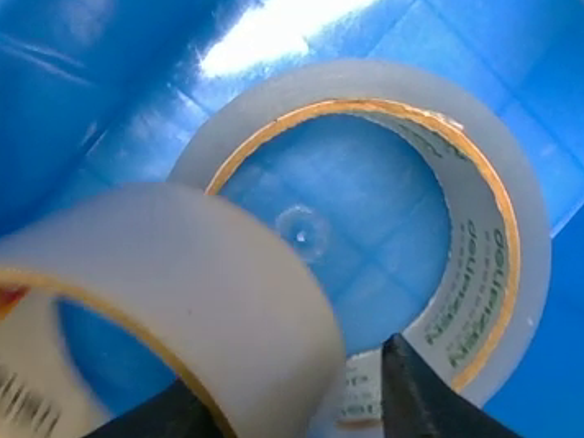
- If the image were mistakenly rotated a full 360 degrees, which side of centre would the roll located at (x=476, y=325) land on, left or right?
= right
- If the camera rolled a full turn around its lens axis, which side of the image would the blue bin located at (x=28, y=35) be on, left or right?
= left
